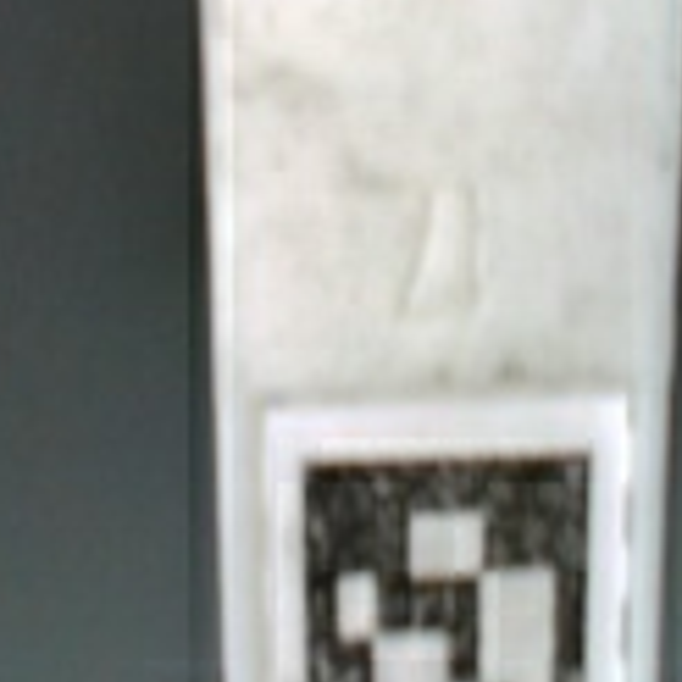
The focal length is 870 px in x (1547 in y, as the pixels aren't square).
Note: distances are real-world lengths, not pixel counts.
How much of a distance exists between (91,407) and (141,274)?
0.043 ft

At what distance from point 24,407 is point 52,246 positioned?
1.4cm

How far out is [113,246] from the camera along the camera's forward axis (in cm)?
11.7

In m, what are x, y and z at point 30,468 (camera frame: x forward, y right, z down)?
(0.123, -0.043, 0.010)

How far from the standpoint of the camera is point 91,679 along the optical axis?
128 millimetres

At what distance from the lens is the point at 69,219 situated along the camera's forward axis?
0.384 feet

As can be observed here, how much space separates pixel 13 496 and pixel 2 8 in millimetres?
38

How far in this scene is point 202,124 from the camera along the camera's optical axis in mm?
114

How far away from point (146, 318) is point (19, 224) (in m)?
0.02

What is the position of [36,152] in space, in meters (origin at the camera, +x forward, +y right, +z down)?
(0.116, -0.040, -0.014)

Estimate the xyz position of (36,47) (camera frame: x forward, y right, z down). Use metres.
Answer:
(0.114, -0.039, -0.021)

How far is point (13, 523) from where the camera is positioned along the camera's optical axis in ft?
0.41

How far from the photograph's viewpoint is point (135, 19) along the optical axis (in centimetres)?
11.2

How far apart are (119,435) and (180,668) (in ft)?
0.07

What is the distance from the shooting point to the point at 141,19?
0.368ft

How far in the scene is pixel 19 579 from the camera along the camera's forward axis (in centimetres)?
12.6

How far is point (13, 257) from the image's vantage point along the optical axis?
0.388 ft
